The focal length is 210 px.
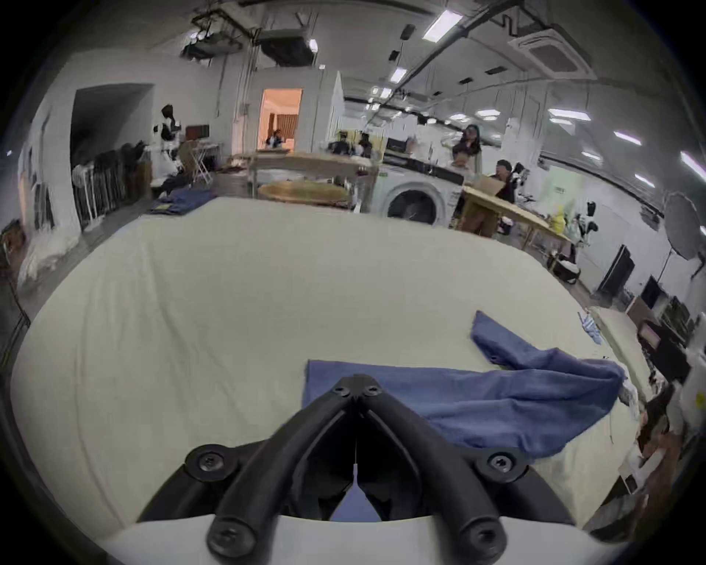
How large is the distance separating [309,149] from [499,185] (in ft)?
16.87

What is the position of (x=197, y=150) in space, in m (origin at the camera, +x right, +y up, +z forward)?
(-3.155, 2.692, 2.891)

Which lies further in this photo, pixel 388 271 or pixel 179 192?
pixel 179 192

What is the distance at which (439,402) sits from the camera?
0.767 ft

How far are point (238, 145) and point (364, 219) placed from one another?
5.91 meters

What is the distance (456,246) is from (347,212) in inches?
17.84

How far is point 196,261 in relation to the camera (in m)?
0.38

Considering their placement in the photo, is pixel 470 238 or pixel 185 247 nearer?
pixel 185 247

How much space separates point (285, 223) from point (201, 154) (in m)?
4.51

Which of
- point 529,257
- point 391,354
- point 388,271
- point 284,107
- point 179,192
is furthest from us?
point 284,107

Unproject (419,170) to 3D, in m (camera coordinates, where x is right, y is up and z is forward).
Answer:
(0.410, 0.695, 1.131)

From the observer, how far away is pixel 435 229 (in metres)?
0.86

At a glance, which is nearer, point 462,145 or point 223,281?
point 223,281

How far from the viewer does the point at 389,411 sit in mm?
77

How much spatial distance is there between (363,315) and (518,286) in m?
0.59

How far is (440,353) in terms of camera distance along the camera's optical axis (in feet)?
1.02

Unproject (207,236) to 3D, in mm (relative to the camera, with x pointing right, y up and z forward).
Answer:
(-398, 128, 474)

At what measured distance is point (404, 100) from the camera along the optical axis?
5.40 meters

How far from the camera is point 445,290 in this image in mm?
464

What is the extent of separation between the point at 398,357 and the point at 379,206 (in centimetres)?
117.2

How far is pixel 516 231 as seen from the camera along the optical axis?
378.7 centimetres

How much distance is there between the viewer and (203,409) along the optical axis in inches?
6.85

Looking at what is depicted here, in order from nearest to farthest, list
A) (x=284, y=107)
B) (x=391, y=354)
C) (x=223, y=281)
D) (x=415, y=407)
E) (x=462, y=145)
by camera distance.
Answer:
1. (x=415, y=407)
2. (x=391, y=354)
3. (x=223, y=281)
4. (x=462, y=145)
5. (x=284, y=107)
